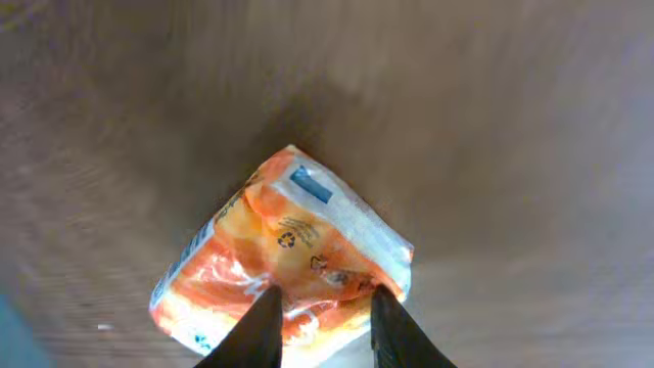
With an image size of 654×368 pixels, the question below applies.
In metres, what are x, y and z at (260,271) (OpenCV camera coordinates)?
(-0.018, 0.025, 0.092)

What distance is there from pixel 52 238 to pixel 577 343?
0.23 m

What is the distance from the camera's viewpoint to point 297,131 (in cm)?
9.7

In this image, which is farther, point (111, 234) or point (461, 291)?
point (111, 234)

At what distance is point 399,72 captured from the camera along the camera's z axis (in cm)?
8.2

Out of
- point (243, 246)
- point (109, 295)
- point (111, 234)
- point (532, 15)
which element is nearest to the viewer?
point (532, 15)

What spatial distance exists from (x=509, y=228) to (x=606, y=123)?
0.03 m

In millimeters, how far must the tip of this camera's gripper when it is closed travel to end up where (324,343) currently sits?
15

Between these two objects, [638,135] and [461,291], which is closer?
[638,135]

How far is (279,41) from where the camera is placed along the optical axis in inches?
3.50

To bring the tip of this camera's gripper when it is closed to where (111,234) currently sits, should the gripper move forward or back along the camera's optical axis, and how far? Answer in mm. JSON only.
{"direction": "forward", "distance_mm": 55}

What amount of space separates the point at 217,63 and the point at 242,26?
14 millimetres

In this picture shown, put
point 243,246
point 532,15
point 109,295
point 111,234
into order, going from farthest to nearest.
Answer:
point 109,295, point 111,234, point 243,246, point 532,15

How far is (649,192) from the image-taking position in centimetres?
7.3

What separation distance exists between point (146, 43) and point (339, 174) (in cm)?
7.4

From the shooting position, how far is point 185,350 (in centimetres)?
16.6

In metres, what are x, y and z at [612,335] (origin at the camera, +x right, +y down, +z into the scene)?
(0.078, 0.041, 0.088)

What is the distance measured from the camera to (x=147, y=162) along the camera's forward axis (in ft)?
0.41

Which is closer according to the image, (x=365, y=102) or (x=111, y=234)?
(x=365, y=102)

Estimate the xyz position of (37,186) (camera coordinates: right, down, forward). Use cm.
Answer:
(-13.6, 0.2, 15.5)

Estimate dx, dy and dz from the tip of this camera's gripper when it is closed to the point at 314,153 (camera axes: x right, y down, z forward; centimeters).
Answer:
(-0.3, -4.3, 0.4)

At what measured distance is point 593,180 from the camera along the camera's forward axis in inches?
3.00

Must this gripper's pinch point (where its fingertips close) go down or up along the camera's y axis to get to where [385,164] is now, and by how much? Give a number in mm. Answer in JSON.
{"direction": "up", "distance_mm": 40}

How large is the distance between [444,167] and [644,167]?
0.136 ft

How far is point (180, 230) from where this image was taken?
0.434 feet

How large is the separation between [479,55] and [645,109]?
3.5cm

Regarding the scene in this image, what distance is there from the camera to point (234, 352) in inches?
2.37
